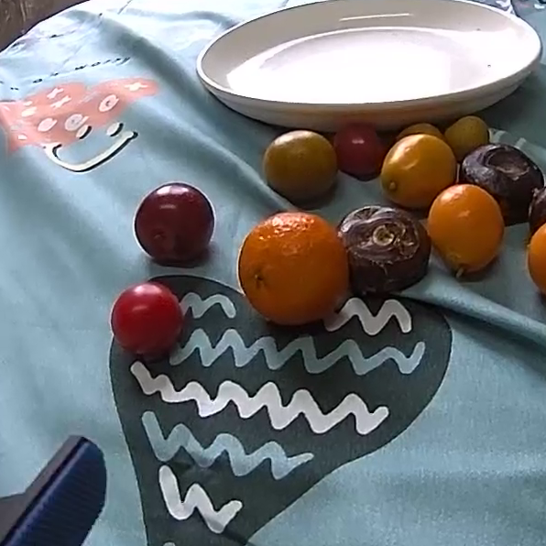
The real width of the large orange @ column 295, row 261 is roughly 4.4 cm.
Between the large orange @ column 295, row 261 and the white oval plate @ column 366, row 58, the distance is 27.4 cm.
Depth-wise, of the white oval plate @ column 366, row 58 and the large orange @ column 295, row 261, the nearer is the large orange.
